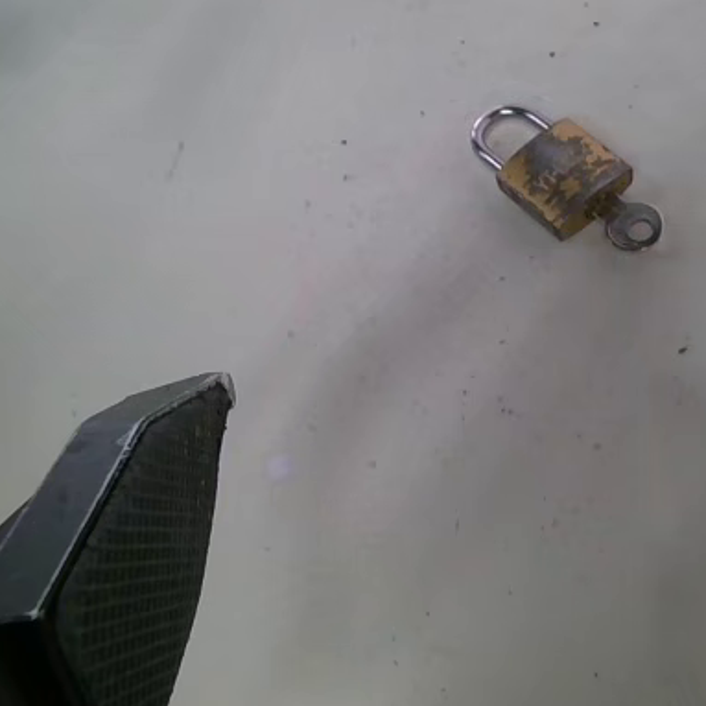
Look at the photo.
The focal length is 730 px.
After a left-right flip of the picture, where would the key near column 633, row 227 sit relative to the silvery shackle: right or left?

Left.

Putting the key near column 633, row 227 into the spot the silvery shackle currently occupies means moving it which way in the image, left or right?

Left.

